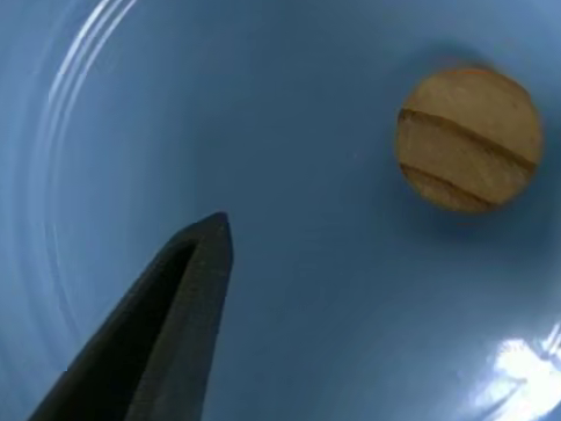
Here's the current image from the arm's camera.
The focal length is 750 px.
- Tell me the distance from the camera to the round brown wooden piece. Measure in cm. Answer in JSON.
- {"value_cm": 16.3}
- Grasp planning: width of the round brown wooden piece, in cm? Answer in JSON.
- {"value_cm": 3.2}
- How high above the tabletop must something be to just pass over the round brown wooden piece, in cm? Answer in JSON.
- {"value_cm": 2.7}
